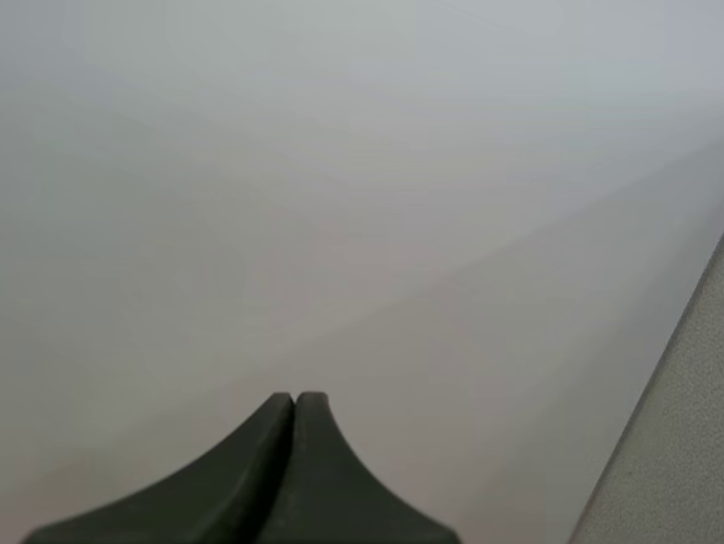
Operator: Estimate the distance between the camera and pixel (320, 48).
Robot: 345 mm
Operator: Estimate the distance between the camera and pixel (316, 435).
Robot: 92 mm
Operator: Estimate the distance between the camera and pixel (348, 474).
Robot: 74 mm
Operator: Estimate the distance between the camera and pixel (407, 160).
Robot: 385 mm
Operator: Estimate the distance between the camera and pixel (287, 374).
Robot: 459 mm
